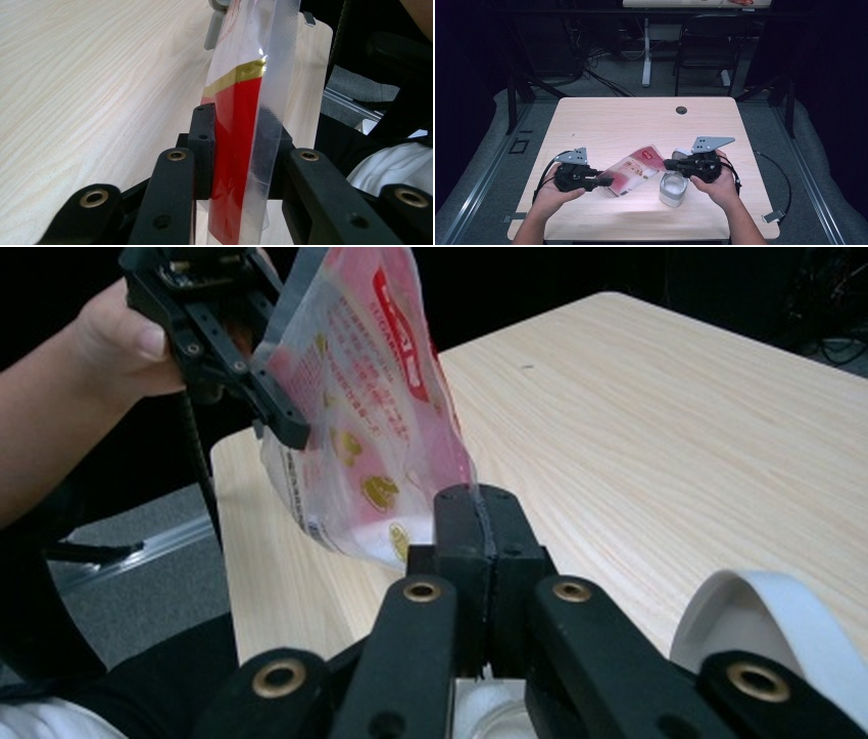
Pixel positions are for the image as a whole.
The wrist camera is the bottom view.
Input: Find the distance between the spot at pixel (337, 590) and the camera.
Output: Approximately 345 mm.
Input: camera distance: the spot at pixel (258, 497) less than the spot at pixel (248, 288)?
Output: no
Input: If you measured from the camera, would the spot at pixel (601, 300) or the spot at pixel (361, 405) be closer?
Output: The nearer one is the spot at pixel (361, 405).
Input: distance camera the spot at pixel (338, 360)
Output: Close to 167 mm.
